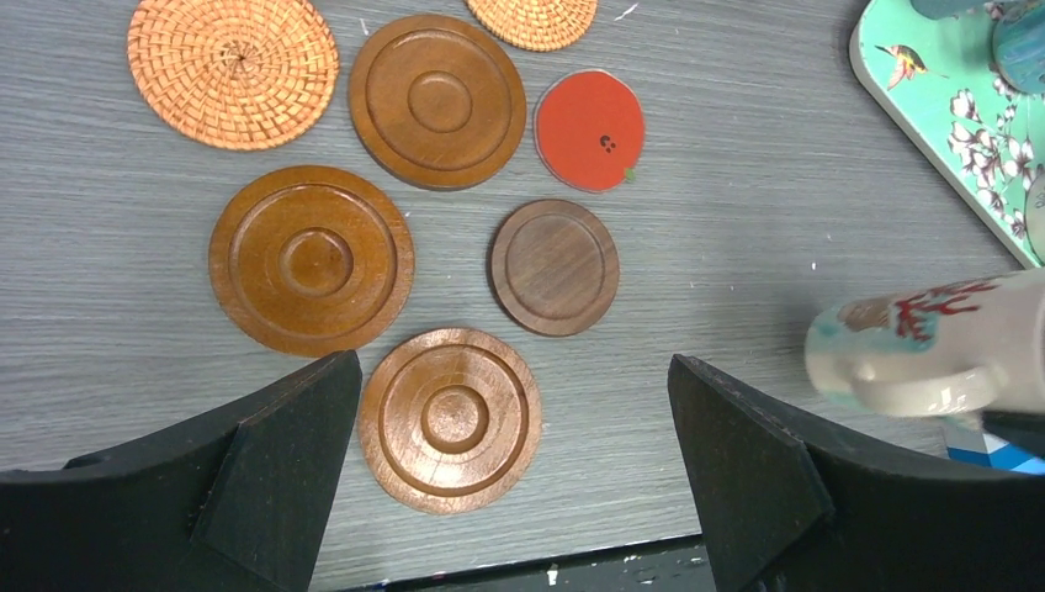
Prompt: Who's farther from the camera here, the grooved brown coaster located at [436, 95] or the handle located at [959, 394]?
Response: The grooved brown coaster

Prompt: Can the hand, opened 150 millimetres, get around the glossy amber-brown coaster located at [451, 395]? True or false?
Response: True

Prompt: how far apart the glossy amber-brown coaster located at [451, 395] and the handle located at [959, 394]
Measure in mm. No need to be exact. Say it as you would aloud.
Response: Two hundred sixty-one millimetres

